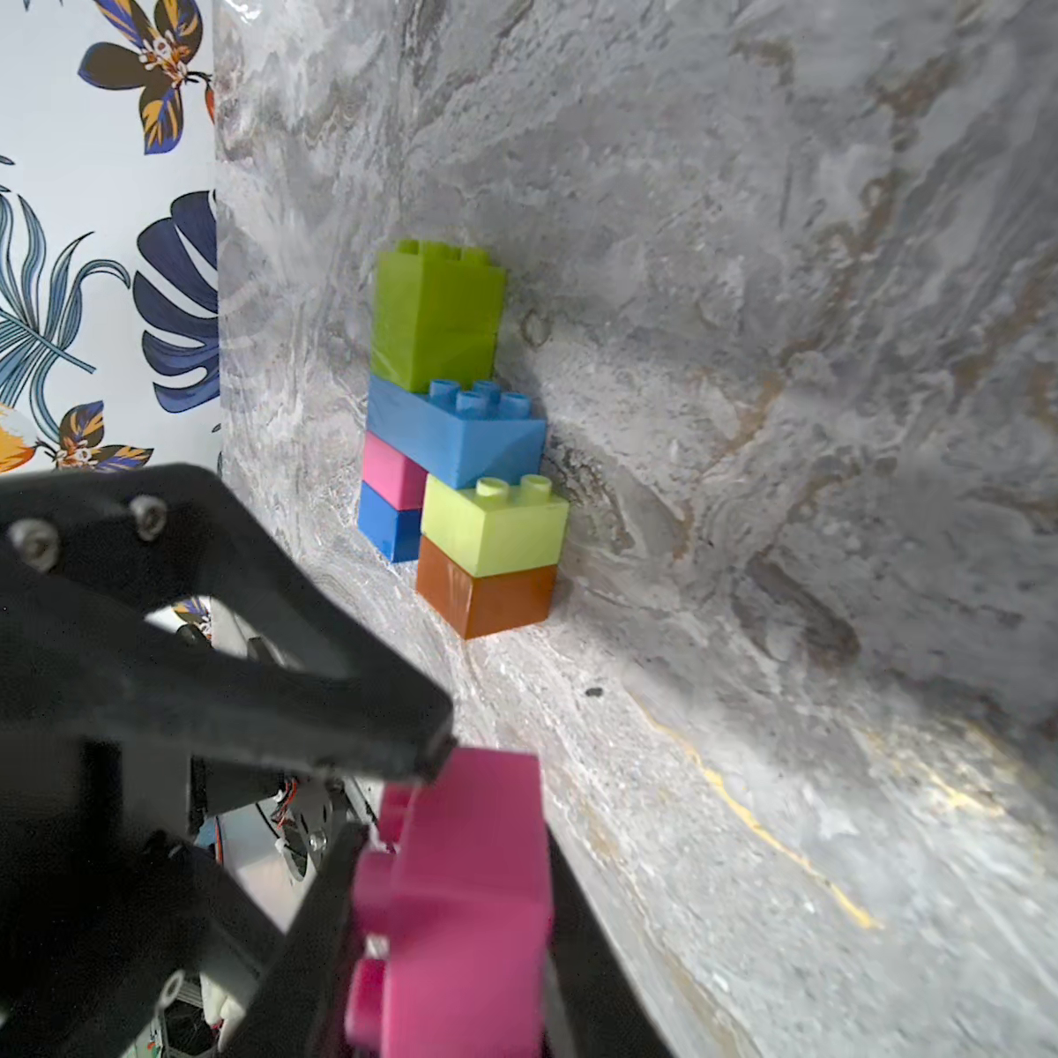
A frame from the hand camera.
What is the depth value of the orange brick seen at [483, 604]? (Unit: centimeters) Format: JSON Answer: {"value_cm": 17.0}
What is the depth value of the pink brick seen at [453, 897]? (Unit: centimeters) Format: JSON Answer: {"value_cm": 7.2}
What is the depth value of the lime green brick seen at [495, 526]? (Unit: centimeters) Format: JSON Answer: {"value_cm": 16.2}
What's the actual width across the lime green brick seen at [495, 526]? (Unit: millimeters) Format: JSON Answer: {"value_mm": 26}
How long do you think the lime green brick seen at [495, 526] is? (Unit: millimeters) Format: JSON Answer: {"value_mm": 44}
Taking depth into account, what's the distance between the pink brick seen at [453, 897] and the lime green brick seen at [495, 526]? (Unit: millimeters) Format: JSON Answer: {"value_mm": 100}
